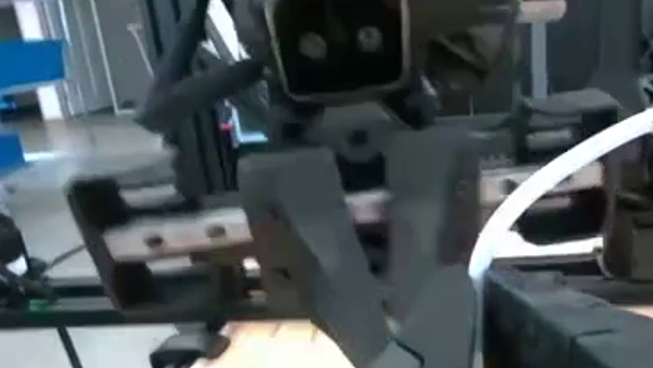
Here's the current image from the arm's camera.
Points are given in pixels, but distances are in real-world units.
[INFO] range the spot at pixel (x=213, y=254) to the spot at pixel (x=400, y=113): 9 cm.
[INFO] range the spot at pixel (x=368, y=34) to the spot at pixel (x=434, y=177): 5 cm.
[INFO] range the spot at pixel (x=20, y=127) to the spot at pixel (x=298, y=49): 478 cm.
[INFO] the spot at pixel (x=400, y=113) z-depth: 22 cm.
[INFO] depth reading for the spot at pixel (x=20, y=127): 446 cm.
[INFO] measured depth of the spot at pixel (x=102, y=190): 21 cm.
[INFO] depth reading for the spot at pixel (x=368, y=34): 20 cm.
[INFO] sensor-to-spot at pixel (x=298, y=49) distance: 20 cm.
